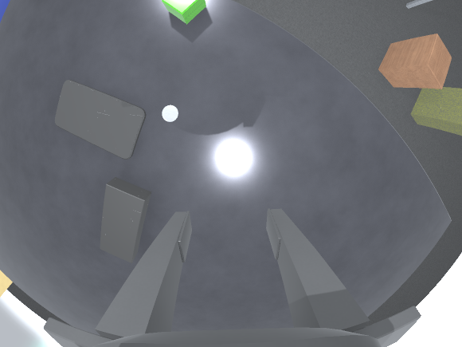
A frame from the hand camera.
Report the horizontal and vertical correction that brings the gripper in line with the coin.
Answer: 0.069 m left / 0.056 m up
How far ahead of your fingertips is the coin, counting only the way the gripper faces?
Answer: 0.144 m
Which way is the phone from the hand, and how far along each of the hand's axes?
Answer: 0.166 m left / 0.060 m up / 0.138 m forward
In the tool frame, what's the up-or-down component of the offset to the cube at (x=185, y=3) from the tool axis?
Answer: 0.184 m up
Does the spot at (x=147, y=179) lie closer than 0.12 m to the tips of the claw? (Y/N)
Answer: N
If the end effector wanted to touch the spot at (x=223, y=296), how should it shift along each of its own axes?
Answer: 0.010 m left / 0.264 m down / 0.140 m forward
